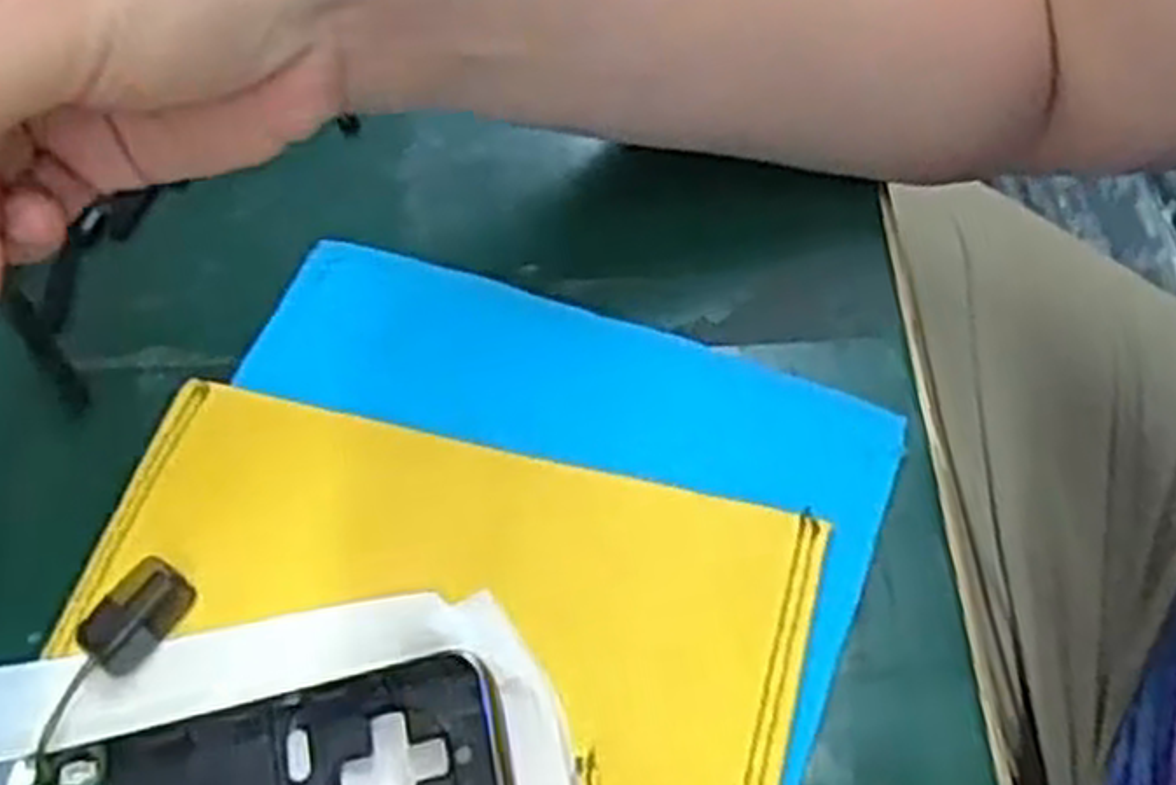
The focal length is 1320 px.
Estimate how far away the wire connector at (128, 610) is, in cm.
30.7
